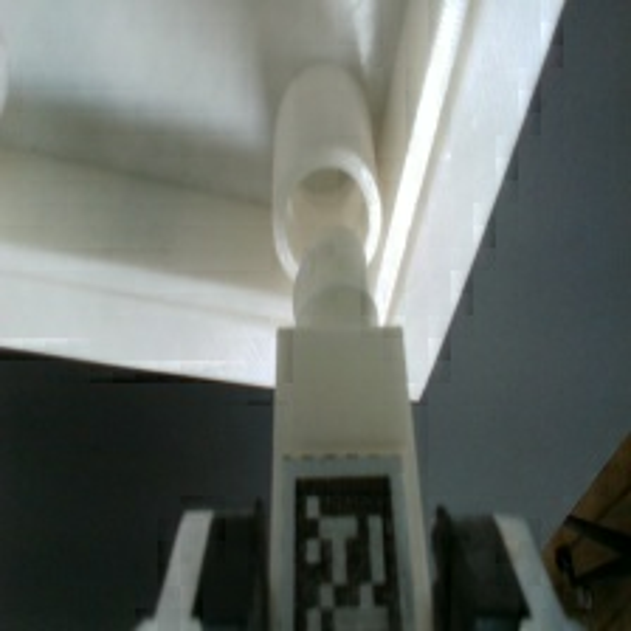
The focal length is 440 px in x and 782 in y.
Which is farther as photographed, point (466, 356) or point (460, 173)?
point (466, 356)

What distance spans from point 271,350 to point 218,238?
2.9 cm

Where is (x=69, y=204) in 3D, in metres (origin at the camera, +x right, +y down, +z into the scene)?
(-0.079, -0.019, 0.141)

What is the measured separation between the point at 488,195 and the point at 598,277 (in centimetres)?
9.4

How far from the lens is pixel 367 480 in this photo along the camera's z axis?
0.077 meters

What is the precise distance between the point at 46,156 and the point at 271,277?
0.077 m

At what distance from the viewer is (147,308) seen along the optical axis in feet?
0.484

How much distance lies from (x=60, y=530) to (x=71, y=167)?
16.0 cm

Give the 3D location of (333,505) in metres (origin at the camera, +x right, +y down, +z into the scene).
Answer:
(0.002, 0.019, 0.075)

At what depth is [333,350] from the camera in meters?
0.086

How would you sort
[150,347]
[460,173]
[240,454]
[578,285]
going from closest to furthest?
[460,173], [150,347], [578,285], [240,454]

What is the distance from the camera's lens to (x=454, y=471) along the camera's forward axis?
25.4cm

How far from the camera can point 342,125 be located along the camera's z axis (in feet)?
0.427

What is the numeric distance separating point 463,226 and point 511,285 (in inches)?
2.65

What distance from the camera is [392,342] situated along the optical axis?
0.283 feet

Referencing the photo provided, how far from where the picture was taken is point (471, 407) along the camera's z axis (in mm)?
229

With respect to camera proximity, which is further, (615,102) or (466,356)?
(466,356)

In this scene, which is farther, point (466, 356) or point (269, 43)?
point (466, 356)

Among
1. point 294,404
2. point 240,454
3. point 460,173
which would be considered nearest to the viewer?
point 294,404

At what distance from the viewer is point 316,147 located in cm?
12.7

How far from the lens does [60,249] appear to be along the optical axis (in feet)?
0.447

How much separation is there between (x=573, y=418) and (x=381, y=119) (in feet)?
0.523

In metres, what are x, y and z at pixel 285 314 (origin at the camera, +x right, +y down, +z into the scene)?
(-0.012, 0.001, 0.151)
